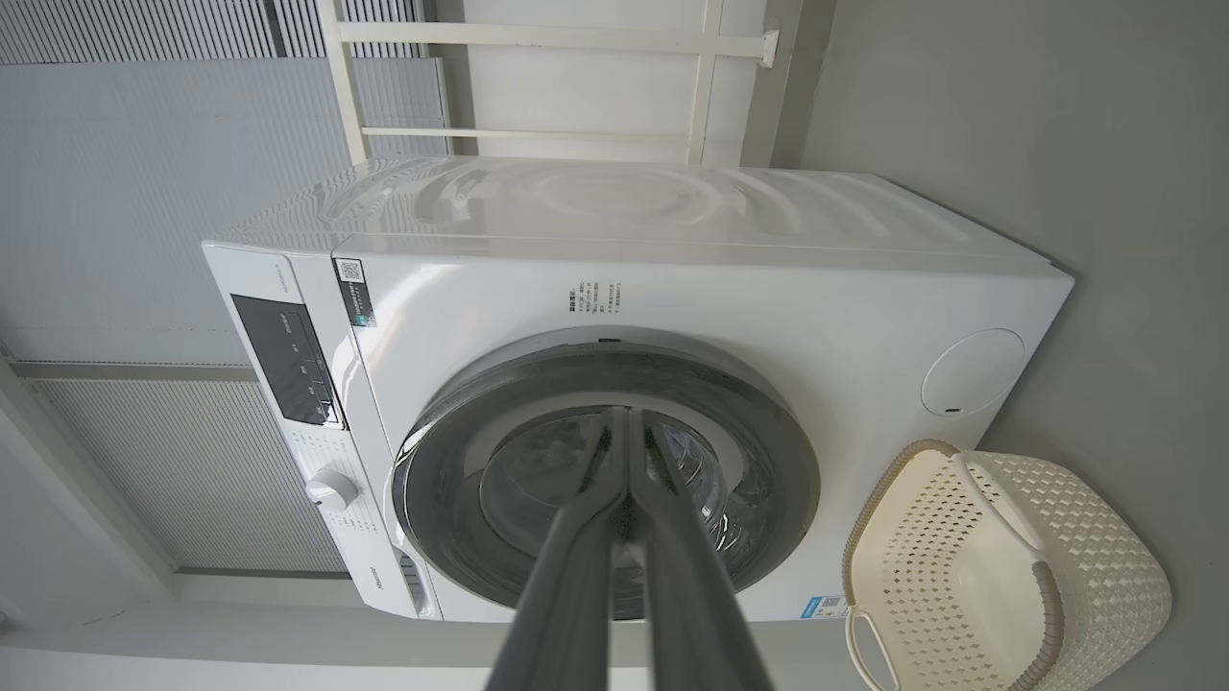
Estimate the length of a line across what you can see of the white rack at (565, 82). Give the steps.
Actual size: about 77.3 cm
Edges: (334, 82), (711, 82)
Size in pixels = 711 - 334 = 377 px
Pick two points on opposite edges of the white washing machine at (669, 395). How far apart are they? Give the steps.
Actual size: about 75.1 cm
Edges: (261, 382), (998, 407)
Size in pixels = sqrt((998 - 261)^2 + (407 - 382)^2) = 737 px
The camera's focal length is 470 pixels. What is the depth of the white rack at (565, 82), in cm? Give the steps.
Distance = focal length * actual size / size in pixels = 470 * 77.3 / 377 = 96.4 cm
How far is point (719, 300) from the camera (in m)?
0.41
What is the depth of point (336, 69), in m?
0.90
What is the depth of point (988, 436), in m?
0.52
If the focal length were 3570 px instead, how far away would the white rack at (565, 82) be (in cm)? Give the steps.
Distance = focal length * actual size / size in pixels = 3570 * 77.3 / 377 = 732.0 cm
